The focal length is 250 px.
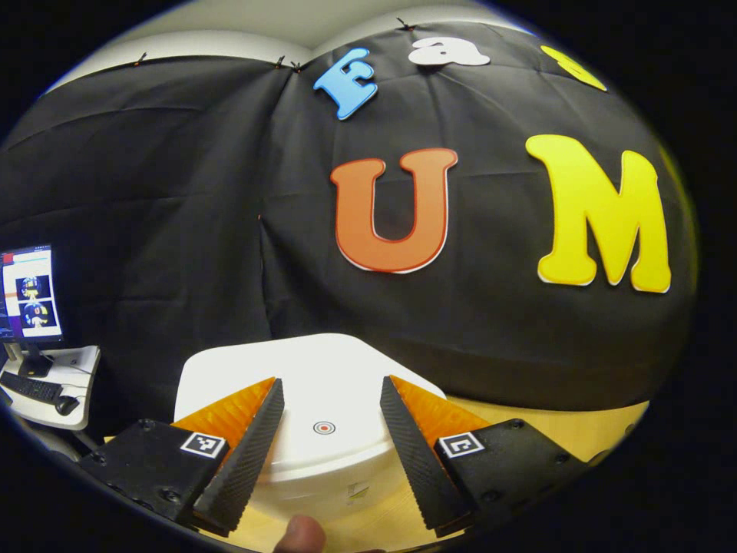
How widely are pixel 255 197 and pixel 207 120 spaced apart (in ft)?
1.22

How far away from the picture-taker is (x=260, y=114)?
0.59m

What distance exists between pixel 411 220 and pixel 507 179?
209mm

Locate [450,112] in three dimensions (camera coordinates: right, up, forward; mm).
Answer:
(187, 389, 386)

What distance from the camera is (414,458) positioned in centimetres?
7.3

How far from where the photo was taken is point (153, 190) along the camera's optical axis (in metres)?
0.46

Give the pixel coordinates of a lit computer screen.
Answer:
(18, 293)

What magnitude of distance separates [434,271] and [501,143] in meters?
0.32

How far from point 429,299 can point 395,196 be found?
24.0 cm

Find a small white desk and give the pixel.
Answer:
(76, 381)

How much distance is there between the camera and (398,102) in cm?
44.0

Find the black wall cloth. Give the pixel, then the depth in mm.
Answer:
(156,230), 491 mm

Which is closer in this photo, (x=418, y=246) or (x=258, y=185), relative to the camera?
(x=418, y=246)

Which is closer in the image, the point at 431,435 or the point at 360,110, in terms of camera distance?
the point at 431,435

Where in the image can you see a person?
(300, 534)

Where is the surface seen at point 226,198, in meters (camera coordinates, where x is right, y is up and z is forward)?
(-0.406, 0.265, 0.594)

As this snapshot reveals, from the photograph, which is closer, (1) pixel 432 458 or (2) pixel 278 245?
(1) pixel 432 458

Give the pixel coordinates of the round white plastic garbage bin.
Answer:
(309,461)

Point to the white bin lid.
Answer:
(317,376)

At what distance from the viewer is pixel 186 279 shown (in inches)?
21.94

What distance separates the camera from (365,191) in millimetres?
506

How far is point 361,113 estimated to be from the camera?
1.616 ft

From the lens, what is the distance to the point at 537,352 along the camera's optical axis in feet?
1.11
